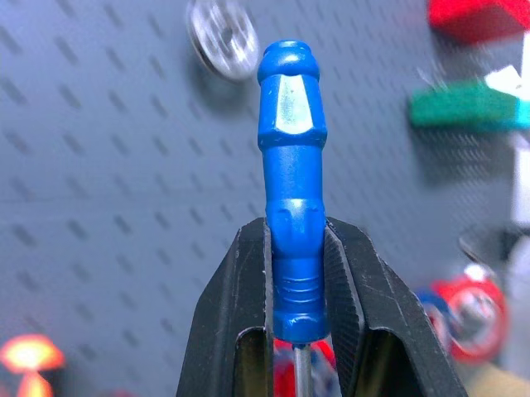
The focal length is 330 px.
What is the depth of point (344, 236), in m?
0.09
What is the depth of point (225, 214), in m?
0.30
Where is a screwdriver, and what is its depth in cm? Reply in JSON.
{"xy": [291, 165], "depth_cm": 9.4}
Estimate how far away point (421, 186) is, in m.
0.50
